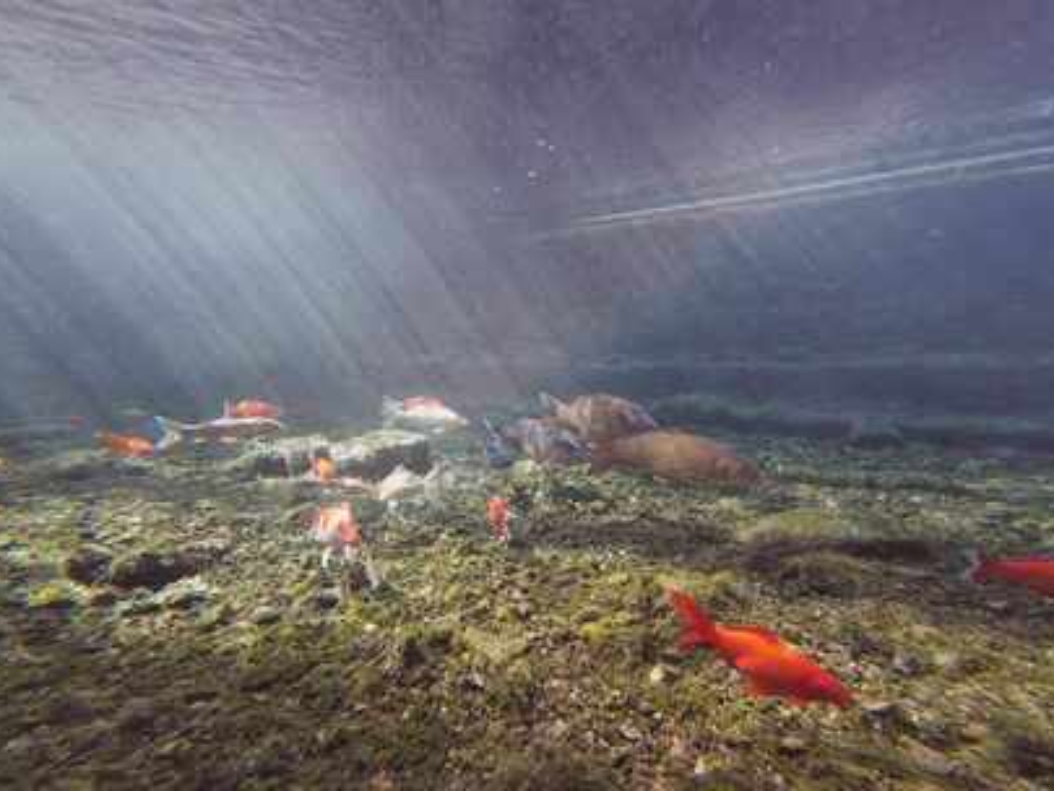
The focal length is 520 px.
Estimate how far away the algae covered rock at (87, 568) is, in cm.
329.5
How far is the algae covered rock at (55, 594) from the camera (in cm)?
297.1
